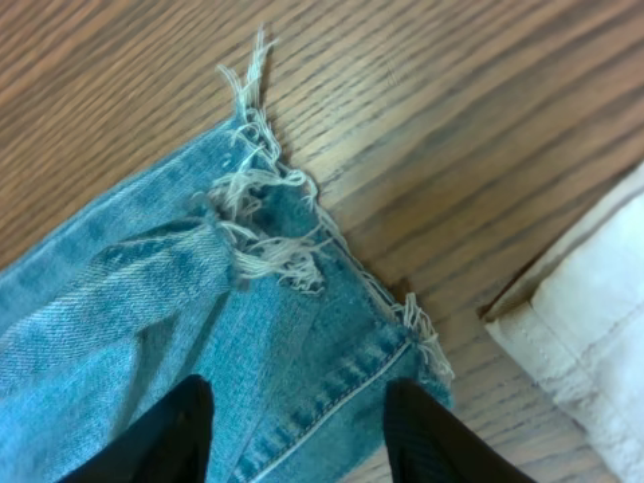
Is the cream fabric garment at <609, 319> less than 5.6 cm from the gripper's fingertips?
No
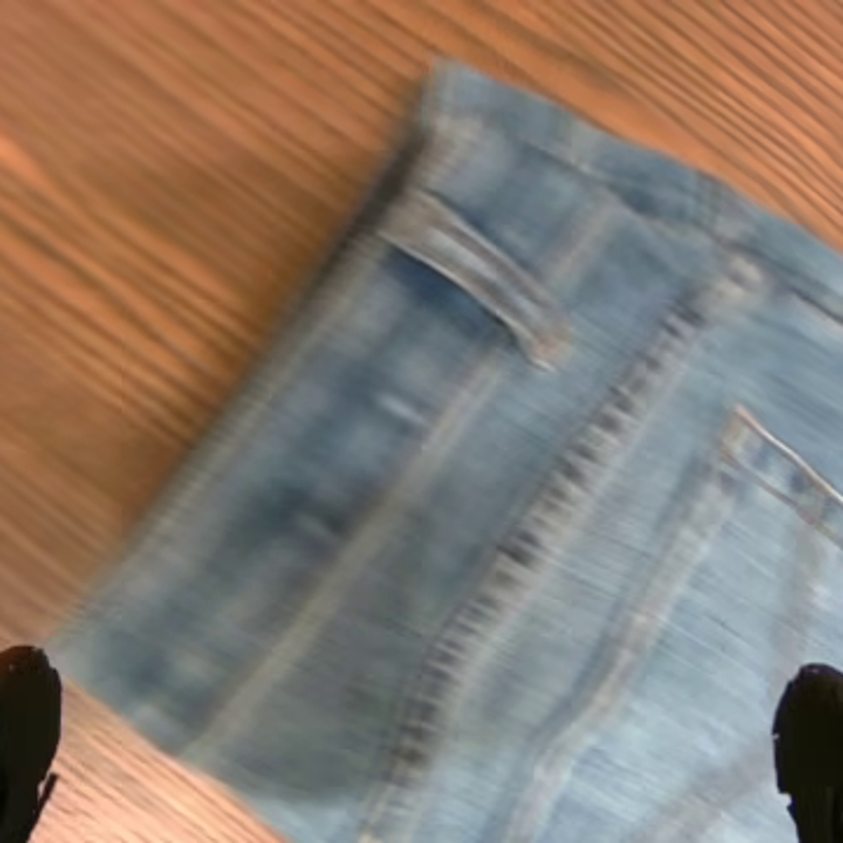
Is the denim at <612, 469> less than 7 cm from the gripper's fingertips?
No
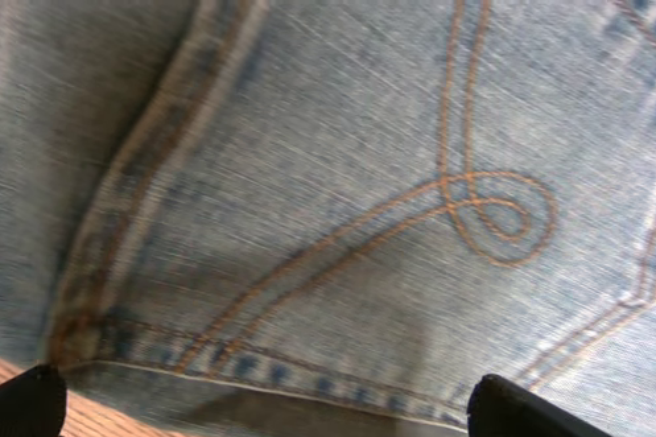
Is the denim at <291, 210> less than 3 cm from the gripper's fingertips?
No
